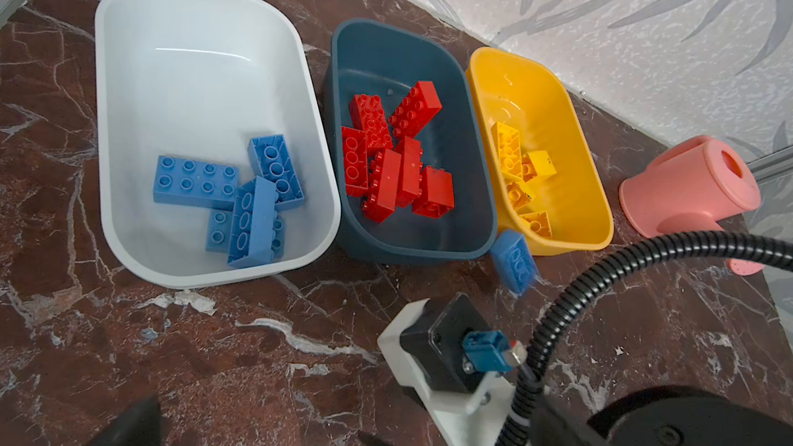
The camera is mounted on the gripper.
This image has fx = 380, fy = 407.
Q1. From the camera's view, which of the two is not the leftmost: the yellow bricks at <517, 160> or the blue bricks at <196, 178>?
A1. The yellow bricks.

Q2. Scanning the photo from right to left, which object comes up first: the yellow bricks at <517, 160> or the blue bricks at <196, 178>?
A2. The yellow bricks.

